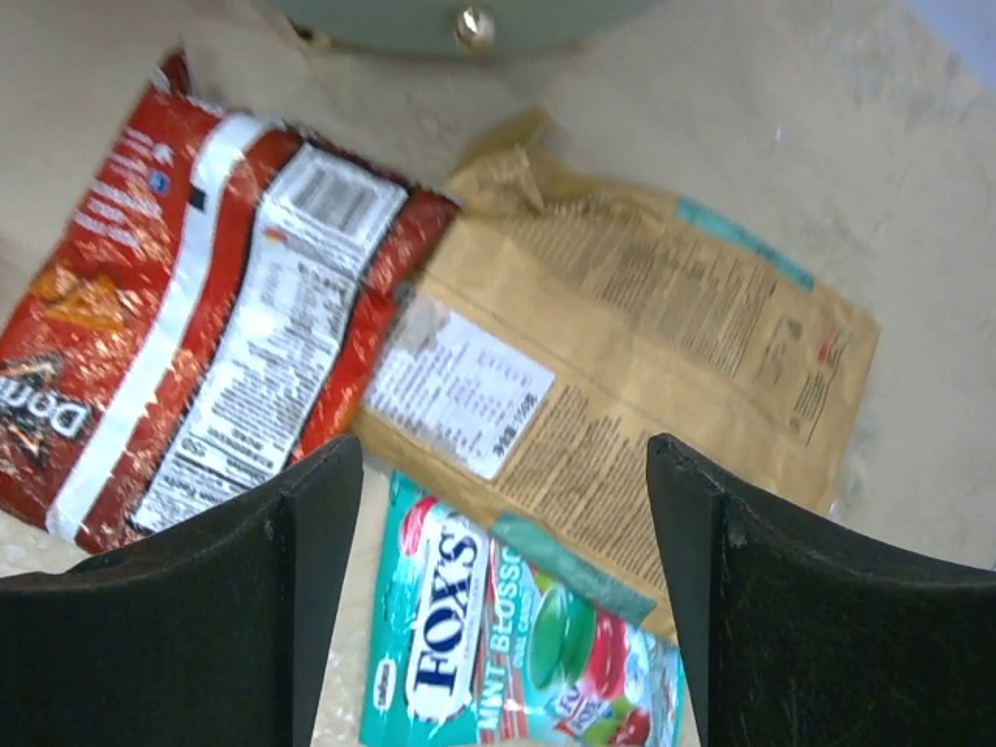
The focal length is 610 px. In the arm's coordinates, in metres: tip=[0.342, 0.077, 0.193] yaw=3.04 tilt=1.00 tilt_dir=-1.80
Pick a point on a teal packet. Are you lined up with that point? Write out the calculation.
Teal packet: pixel (489, 654)
Going straight down, the gripper lands at: (450, 443)
Gap right in the image ≈ 0.020 m
Gap up in the image ≈ -0.102 m
Image right, in the arm's axes = (cos(yaw), sin(yaw)) = (cos(3.04), sin(3.04)) = (-0.995, 0.101)
Image up, in the arm's axes = (-sin(yaw), cos(yaw)) = (-0.101, -0.995)
Move = gap right × image right + gap up × image up = 0.020 × (-0.995, 0.101) + (-0.102) × (-0.101, -0.995) = (-0.010, 0.104) m
Goal = tip + move = (0.342, 0.077) + (-0.010, 0.104) = (0.332, 0.181) m
Distance to move = √((-0.010)² + 0.104²) = 0.104 m
Lined up (within 0.02 m)? 0.104 ≥ 0.02, so no
